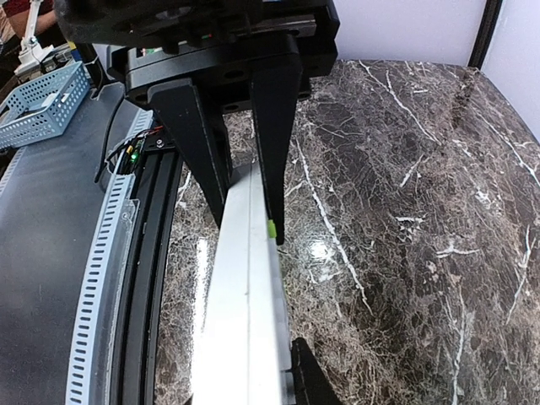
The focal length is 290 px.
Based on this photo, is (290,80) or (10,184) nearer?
(290,80)

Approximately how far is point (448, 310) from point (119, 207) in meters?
0.465

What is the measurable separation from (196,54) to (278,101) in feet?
0.123

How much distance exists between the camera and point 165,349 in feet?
0.935

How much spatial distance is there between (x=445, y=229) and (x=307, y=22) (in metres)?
0.339

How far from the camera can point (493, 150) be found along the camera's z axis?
0.398 m

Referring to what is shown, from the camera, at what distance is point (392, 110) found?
0.469 m

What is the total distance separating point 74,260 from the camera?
0.356 meters

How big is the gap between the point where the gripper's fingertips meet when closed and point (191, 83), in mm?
103

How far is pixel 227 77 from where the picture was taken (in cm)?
11.0

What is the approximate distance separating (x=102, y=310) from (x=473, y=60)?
0.990 m

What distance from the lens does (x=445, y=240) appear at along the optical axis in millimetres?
323

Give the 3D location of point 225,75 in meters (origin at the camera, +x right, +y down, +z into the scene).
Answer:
(-0.015, -0.052, 0.110)

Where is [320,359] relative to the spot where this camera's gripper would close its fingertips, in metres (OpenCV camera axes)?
(0.060, 0.111, 0.173)

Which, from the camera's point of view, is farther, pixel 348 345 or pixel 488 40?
pixel 488 40

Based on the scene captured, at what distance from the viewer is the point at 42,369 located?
0.264m

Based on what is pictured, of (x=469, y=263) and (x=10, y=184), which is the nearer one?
(x=469, y=263)

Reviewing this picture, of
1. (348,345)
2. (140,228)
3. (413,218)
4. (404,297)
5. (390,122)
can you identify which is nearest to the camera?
(348,345)

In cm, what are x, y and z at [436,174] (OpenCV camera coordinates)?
(26.4, -4.4, 38.1)

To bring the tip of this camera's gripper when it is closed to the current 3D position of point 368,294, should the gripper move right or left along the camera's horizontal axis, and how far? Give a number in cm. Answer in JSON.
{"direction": "right", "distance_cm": 11.9}

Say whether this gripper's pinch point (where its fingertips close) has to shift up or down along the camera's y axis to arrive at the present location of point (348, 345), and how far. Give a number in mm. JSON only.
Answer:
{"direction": "down", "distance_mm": 98}

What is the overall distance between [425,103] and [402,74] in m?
0.106

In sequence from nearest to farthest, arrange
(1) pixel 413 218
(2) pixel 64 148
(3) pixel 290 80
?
(3) pixel 290 80 < (1) pixel 413 218 < (2) pixel 64 148

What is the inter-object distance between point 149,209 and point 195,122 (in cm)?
32.5

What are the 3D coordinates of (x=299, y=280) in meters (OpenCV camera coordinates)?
(0.042, 0.088, 0.320)

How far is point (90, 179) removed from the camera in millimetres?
444

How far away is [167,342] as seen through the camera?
290mm
